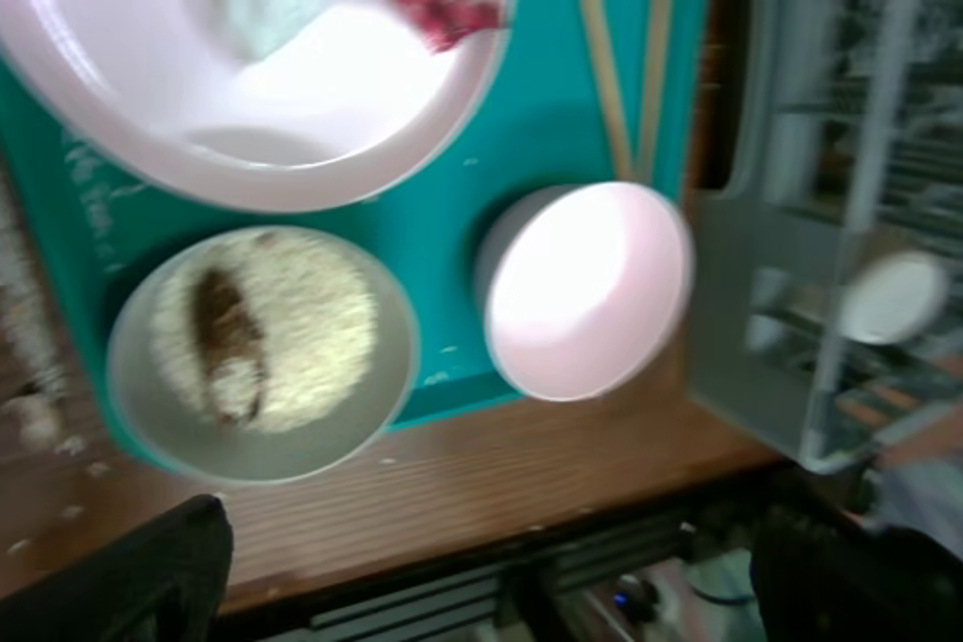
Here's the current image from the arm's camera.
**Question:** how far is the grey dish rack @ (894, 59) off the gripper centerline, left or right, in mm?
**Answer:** Just about 169 millimetres right.

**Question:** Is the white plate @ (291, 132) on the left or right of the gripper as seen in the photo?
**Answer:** Left.

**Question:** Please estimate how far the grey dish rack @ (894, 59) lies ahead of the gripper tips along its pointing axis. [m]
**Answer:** 0.195 metres along the approach axis.

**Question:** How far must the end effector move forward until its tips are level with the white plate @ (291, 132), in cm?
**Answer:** Approx. 18.6 centimetres.

